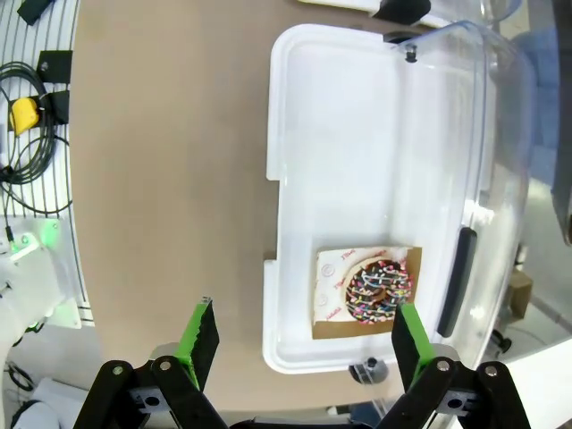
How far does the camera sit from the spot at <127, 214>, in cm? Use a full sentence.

Measured from the camera, the spot at <127, 214> is 37.5 centimetres away.

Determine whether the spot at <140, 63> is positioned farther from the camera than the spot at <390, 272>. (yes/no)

no

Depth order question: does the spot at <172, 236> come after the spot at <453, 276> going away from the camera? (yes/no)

yes

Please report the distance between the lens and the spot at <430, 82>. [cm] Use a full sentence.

The camera is separated from the spot at <430, 82> by 35.7 centimetres.

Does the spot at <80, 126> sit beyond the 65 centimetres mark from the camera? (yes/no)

no

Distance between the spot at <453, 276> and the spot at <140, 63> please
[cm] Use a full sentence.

The Euclidean distance from the spot at <453, 276> to the spot at <140, 63> measures 39.2 centimetres.

